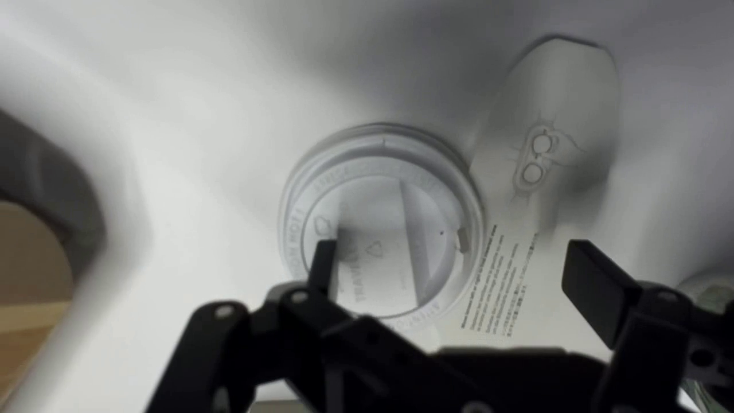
Q1. Give the depth of the white lid at (375, 215) relative to the camera. Tell me briefly.
A1. Estimated at 7.3 inches.

Q2. Point (362, 379) is how far from the camera? Tell me briefly.
A2. Roughly 3.4 inches from the viewpoint.

Q3. Taking depth into account, what's the distance between the white lid at (375, 215) and point (597, 285)? Tell me briefly.
A3. Roughly 3.5 inches in a straight line.

